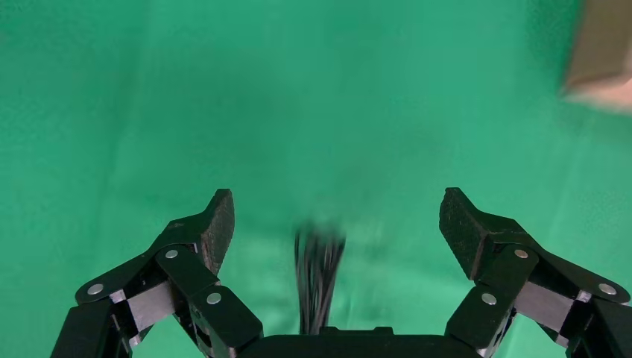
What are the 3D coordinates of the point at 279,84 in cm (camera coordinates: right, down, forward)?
(-2.7, -6.7, 22.3)

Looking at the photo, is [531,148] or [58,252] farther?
[531,148]

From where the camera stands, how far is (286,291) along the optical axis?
0.238m

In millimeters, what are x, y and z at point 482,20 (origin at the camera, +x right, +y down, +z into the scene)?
(125, -123, 244)

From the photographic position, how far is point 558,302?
9.2cm

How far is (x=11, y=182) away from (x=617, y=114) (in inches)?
17.22

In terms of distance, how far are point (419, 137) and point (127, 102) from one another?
7.98 inches

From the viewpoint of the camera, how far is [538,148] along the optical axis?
10.12 inches

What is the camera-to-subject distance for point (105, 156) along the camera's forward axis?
205 mm

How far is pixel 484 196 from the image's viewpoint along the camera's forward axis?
25.5 centimetres

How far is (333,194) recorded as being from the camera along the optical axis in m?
0.239

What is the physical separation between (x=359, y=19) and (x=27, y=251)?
0.267m

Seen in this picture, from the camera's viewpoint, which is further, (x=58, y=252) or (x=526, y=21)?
(x=526, y=21)

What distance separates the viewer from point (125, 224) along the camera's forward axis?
0.695ft

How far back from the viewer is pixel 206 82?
21.2 cm

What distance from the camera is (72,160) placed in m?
0.202

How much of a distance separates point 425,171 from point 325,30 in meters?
0.126

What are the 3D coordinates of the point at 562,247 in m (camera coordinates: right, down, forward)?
(0.199, 0.053, 0.263)

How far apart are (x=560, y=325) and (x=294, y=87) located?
191mm

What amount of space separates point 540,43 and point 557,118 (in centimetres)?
6.0
